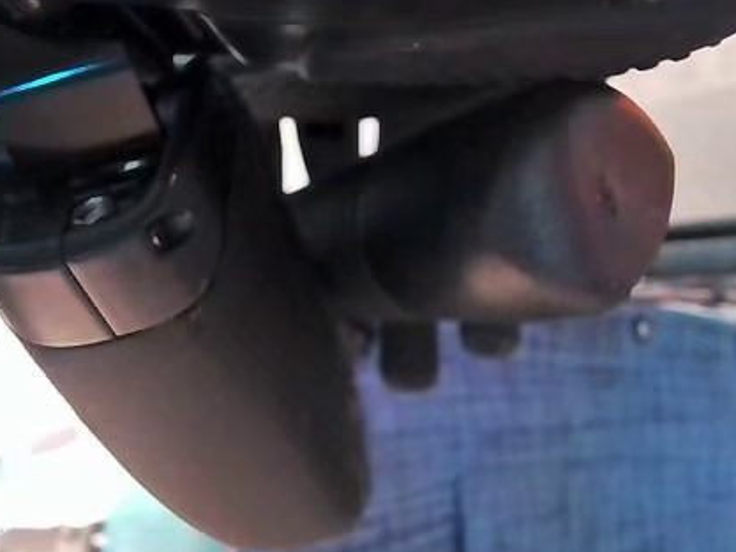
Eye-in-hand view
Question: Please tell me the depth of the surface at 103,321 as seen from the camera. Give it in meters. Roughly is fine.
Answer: Looking through the camera, the surface at 103,321 is about 0.06 m away.

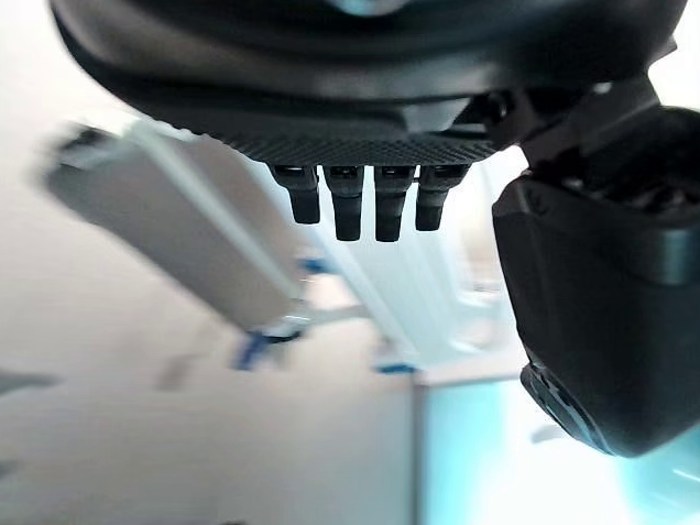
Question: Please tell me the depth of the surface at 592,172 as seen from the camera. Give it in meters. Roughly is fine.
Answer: Looking through the camera, the surface at 592,172 is about 0.06 m away.

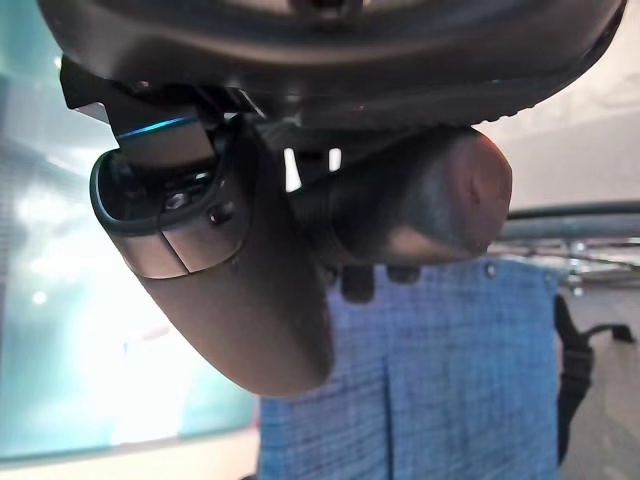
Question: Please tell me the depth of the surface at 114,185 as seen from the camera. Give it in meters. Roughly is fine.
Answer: Looking through the camera, the surface at 114,185 is about 0.06 m away.

